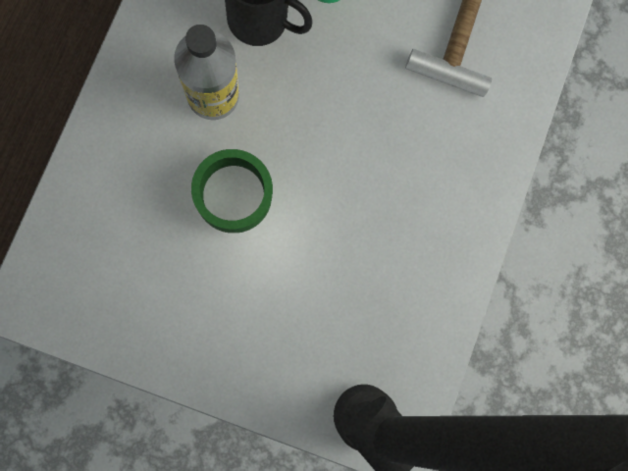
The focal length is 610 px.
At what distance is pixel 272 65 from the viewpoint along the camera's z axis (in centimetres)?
79.2

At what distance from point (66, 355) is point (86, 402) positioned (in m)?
0.764

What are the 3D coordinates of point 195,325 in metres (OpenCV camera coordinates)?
(-0.145, 0.110, 0.750)

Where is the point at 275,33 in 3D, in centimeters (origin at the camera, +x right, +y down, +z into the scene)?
(-4.9, -25.6, 77.4)

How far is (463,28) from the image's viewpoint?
795 mm

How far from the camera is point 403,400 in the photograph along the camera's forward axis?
763 millimetres

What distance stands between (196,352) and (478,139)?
1.494 ft

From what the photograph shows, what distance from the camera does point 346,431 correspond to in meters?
0.628

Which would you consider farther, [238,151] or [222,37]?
[238,151]

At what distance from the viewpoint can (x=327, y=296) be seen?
76.8 centimetres

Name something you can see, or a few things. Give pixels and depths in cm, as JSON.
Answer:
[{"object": "hammer", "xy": [453, 56], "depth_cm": 78.9}, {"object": "mug", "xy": [264, 20], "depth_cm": 72.1}, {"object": "bottle", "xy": [207, 72], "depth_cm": 64.4}]

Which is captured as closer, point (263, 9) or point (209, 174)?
point (263, 9)

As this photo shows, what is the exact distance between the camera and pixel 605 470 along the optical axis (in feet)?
1.030

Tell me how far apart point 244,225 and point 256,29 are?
24.1cm

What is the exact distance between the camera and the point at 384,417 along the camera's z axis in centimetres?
60.5

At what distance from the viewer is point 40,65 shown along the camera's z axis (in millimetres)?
1154

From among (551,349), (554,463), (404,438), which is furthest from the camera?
(551,349)

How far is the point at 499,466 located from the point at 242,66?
0.577m
